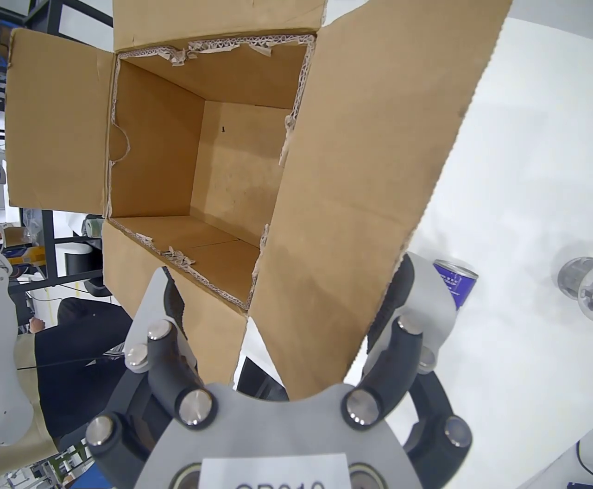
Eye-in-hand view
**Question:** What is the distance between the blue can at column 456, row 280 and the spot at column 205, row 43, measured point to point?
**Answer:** About 34.8cm, straight-line.

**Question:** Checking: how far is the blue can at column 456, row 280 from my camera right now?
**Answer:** 23.9cm or so.

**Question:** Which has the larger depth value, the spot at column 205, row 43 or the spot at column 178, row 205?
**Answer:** The farther one is the spot at column 178, row 205.

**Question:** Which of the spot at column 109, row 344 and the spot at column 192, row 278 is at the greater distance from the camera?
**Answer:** The spot at column 109, row 344, by depth.

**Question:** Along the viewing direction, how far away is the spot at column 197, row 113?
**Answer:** Depth: 40.0cm.

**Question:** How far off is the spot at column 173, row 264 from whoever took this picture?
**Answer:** It's 27.6cm away.

